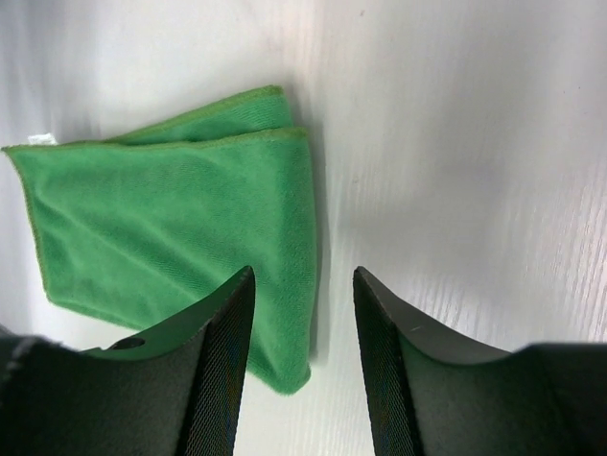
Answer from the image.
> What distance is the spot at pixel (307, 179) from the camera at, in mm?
193 mm
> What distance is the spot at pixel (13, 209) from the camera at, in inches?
16.6 in
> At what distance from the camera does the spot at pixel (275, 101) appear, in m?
0.191 m
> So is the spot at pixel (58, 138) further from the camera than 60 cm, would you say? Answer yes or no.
no
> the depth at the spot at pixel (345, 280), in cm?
20.1 cm
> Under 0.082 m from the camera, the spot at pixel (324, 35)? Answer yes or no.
no
